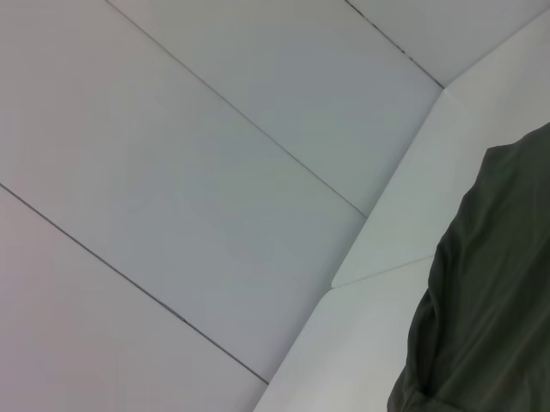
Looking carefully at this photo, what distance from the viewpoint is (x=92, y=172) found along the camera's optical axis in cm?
91.2

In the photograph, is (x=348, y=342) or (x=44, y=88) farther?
(x=44, y=88)

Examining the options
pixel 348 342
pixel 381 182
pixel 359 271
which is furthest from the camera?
pixel 381 182

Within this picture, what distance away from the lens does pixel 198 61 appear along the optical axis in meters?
1.01

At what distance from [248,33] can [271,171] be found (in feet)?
0.94

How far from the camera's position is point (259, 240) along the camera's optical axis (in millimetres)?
979

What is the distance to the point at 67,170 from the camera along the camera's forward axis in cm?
90.1

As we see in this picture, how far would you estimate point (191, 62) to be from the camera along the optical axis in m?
1.00

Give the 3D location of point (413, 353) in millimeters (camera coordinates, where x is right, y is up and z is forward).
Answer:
(137, -147, 537)

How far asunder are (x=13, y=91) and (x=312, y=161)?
551 mm

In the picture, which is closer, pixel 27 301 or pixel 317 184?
pixel 27 301

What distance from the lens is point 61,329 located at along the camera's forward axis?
0.85 metres

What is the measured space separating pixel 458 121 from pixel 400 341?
0.50 metres

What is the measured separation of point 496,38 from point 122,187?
767 mm

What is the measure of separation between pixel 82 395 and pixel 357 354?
0.46 m

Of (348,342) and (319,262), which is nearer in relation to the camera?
(348,342)

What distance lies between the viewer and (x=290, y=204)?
1.01 meters

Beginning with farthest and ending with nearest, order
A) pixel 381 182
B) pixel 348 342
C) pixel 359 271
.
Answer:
1. pixel 381 182
2. pixel 359 271
3. pixel 348 342

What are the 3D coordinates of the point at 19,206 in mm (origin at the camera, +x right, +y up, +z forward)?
(-430, 5, 868)

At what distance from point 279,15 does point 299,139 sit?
0.858 ft

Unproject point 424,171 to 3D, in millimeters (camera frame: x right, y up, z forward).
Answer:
(258, 68, 928)

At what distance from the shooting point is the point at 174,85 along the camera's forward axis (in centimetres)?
98.6

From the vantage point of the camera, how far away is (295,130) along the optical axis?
1.04 m
